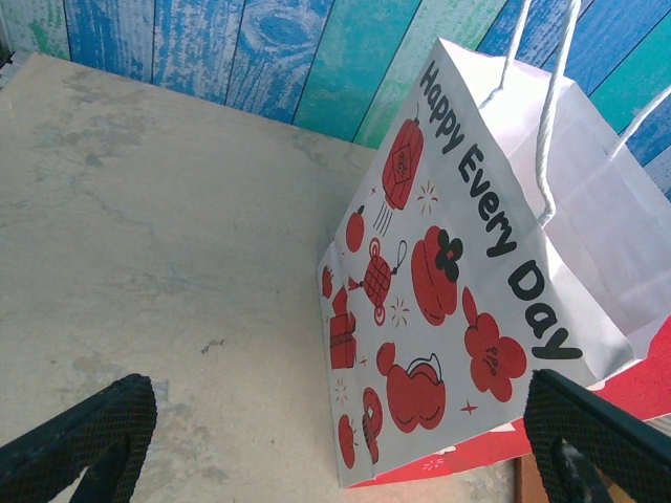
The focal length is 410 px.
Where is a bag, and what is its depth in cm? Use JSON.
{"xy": [453, 298], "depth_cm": 21.7}
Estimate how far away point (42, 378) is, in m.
0.297
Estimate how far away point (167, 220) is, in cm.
41.1
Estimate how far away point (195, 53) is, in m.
0.507
